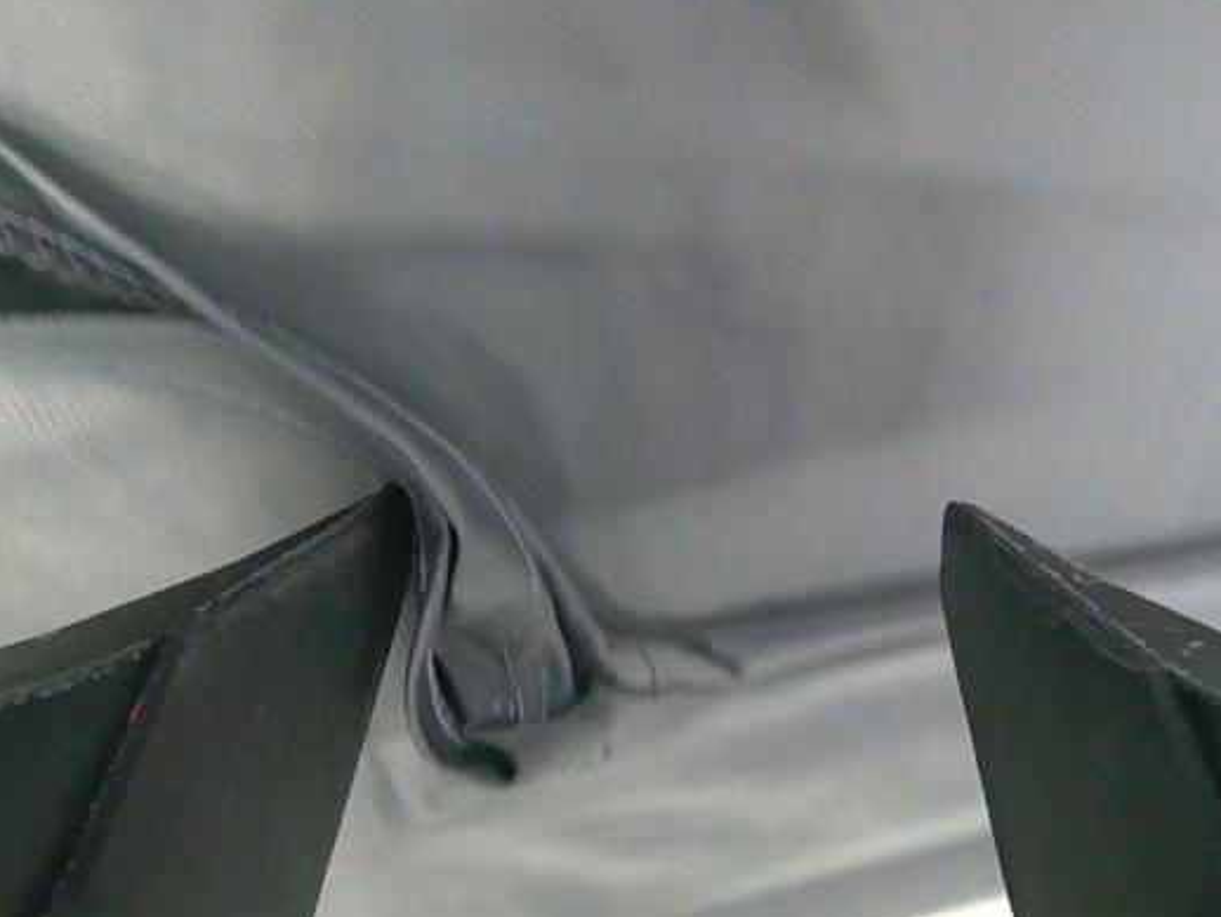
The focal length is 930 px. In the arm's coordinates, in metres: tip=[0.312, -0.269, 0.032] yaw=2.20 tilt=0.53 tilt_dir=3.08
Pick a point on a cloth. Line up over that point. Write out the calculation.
Cloth: pixel (901, 192)
Where the gripper would land: (640, 464)
Gap right in the image ≈ 0.044 m
Gap up in the image ≈ 0.046 m
Image right, in the arm's axes = (cos(yaw), sin(yaw)) = (cos(2.20), sin(2.20)) = (-0.589, 0.808)
Image up, in the arm's axes = (-sin(yaw), cos(yaw)) = (-0.808, -0.589)
Move = gap right * image right + gap up * image up = 0.044 * (-0.589, 0.808) + 0.046 * (-0.808, -0.589) = (-0.063, 0.008) m
Goal = tip + move = (0.312, -0.269) + (-0.063, 0.008) = (0.249, -0.261) m
Distance to move = sqrt((-0.063)^2 + 0.008^2) = 0.064 m
Already lined up (within 0.02 m)? 0.064 >= 0.02, so no
